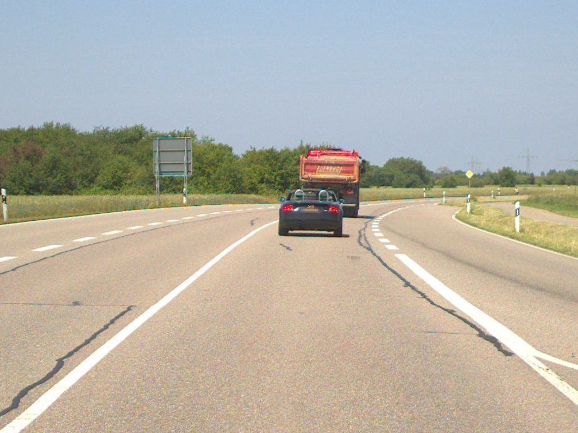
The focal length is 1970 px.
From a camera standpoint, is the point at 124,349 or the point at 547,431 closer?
the point at 547,431

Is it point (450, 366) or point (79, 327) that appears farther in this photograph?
point (79, 327)

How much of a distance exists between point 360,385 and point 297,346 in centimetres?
314

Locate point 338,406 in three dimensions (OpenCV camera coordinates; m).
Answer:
(0.33, 1.26, 13.06)

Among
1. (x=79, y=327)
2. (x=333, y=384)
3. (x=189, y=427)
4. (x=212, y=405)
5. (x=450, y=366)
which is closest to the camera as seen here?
(x=189, y=427)

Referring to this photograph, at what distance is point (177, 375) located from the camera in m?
14.9

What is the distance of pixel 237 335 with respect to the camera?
1878cm

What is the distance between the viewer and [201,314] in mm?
21519

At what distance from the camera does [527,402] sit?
44.5 feet

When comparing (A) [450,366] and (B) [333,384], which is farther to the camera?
(A) [450,366]

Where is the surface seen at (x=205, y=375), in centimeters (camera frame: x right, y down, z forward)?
(-64, 120, 1500)

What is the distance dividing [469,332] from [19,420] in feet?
26.6

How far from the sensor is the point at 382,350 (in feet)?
56.4

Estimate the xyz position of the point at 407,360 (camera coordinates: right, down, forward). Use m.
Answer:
(0.99, 1.20, 16.49)

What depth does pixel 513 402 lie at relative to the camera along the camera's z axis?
44.5 ft

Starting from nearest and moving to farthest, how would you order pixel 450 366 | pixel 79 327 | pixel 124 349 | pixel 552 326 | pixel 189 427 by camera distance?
pixel 189 427 < pixel 450 366 < pixel 124 349 < pixel 79 327 < pixel 552 326

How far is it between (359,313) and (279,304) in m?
1.91

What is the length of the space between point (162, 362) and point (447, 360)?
2.45m

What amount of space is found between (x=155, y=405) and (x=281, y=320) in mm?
7788

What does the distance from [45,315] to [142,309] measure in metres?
1.73

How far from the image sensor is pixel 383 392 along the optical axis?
552 inches

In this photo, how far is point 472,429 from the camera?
11935mm

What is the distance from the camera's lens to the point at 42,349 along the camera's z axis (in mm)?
16968
